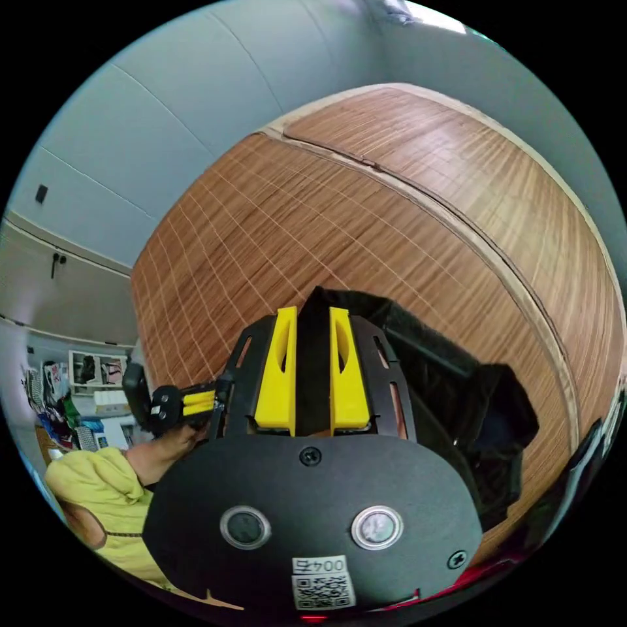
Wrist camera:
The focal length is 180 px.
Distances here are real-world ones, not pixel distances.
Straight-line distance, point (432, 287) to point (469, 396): 16.3 cm.
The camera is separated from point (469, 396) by 17.2 cm.
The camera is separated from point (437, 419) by 18.1 cm.
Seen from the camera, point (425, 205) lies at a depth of 24.9 cm.
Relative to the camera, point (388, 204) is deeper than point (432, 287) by 3.7 cm.
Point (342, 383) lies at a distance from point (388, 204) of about 32.7 cm.
